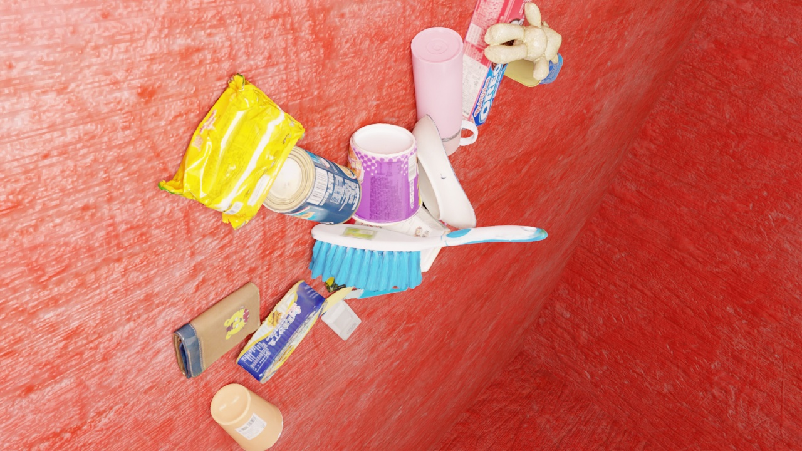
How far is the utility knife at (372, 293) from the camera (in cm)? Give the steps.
Opposite edges: (349, 292), (406, 290)
True size parallel to the image plane ≈ 10.3 cm
Size in pixels = √((406 - 349)² + (292 - 290)²) = 57 px
Focal length ≈ 570 px
Depth = focal length × true size / size in pixels = 570 × 10.3 / 57 = 103.0 cm
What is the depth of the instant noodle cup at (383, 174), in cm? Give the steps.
Opposite edges: (383, 123), (383, 225)
True size parallel to the image plane ≈ 13.2 cm
Size in pixels = 225 - 123 = 102 px
Depth = focal length × true size / size in pixels = 570 × 13.2 / 102 = 73.8 cm
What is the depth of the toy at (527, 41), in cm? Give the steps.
Opposite edges: (498, 23), (543, 79)
True size parallel to the image plane ≈ 9.9 cm
Size in pixels = √((543 - 498)² + (79 - 23)²) = 72 px
Depth = focal length × true size / size in pixels = 570 × 9.9 / 72 = 78.4 cm
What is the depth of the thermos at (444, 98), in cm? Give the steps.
Opposite edges: (430, 27), (451, 154)
True size parallel to the image plane ≈ 17.7 cm
Size in pixels = √((451 - 430)² + (154 - 27)²) = 129 px
Depth = focal length × true size / size in pixels = 570 × 17.7 / 129 = 78.2 cm
